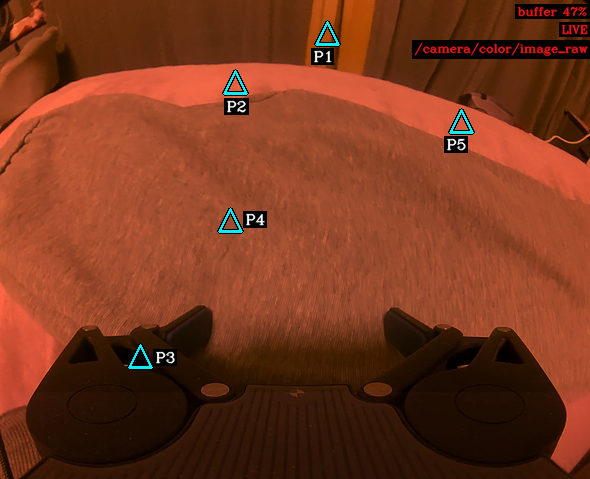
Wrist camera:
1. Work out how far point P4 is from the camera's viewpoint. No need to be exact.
18cm
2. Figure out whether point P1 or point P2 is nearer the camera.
Point P2
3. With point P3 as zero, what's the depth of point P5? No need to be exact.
25cm
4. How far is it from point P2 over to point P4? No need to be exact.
23cm
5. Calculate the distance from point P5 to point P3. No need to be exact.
45cm
